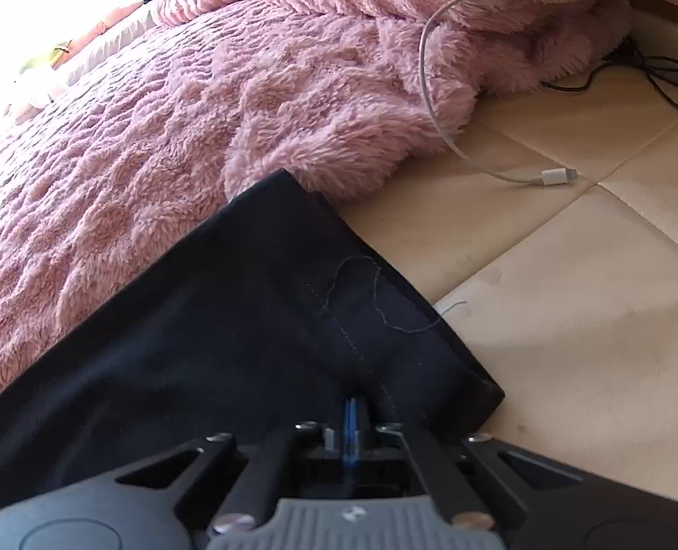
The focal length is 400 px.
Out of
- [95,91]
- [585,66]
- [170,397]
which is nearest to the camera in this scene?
[170,397]

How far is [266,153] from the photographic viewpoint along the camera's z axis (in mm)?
262

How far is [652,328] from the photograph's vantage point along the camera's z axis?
142mm

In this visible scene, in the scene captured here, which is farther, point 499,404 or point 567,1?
point 567,1

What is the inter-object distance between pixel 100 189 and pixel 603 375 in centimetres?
41.1

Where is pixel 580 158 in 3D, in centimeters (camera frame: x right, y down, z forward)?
(15.5, -8.0, 21.9)

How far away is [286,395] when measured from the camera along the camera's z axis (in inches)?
6.79

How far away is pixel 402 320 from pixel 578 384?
0.084m

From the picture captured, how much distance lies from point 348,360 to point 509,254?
0.324 feet

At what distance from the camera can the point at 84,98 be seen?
955mm

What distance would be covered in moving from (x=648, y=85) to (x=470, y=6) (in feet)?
0.632

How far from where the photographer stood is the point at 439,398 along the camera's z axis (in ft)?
0.478

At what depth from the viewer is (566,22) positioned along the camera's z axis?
0.261 metres

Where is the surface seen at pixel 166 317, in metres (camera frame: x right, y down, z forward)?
(-0.102, 0.024, 0.222)

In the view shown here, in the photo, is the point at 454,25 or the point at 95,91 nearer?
the point at 454,25

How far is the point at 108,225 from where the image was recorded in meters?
0.291

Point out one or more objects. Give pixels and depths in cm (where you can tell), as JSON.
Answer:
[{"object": "cream sofa cushion", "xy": [630, 298], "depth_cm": 15.5}, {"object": "pink fluffy blanket", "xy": [144, 128], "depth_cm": 37.1}, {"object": "white charging cable", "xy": [548, 178]}]

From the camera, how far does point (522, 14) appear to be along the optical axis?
0.749 ft
